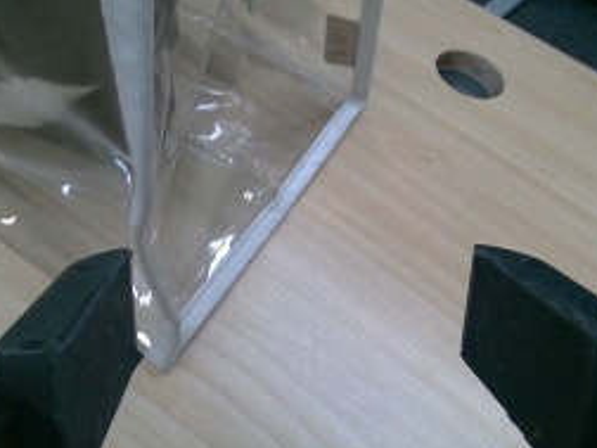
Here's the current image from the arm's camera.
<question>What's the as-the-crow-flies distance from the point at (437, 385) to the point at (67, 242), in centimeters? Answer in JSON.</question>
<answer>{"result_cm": 17.9}</answer>
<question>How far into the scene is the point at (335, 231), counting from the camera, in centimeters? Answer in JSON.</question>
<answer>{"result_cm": 26.5}</answer>
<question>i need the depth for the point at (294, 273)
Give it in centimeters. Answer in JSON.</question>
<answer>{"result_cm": 24.6}</answer>
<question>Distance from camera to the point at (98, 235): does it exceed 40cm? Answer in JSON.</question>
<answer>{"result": false}</answer>
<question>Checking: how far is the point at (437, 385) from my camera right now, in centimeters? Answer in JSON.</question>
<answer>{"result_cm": 23.1}</answer>
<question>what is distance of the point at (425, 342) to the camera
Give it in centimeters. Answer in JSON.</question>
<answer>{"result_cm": 24.1}</answer>
